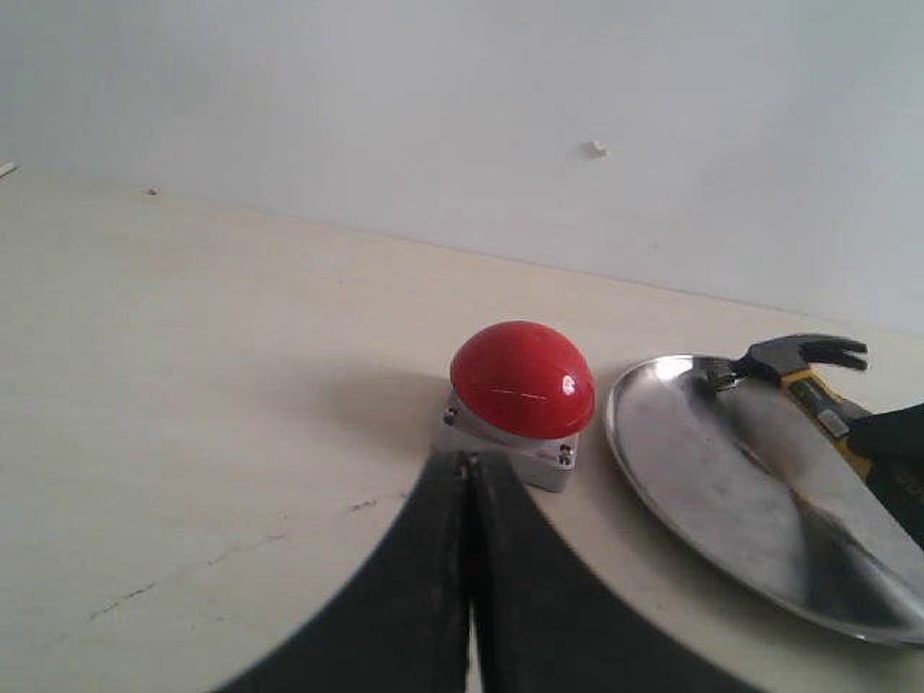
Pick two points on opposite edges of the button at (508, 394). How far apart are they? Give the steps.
Real span: about 7.8 cm
Opposite edges: (449, 374), (588, 423)
Span in the image = sqrt((588 - 449)^2 + (423 - 374)^2) = 147 px
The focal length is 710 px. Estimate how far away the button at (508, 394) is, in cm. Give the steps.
Depth = focal length * real span / span in the image = 710 * 7.8 / 147 = 37.7 cm
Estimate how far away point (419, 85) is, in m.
0.595
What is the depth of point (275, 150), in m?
0.629
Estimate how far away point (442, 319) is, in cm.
56.4
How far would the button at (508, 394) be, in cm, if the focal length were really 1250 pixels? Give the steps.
Depth = focal length * real span / span in the image = 1250 * 7.8 / 147 = 66.3 cm
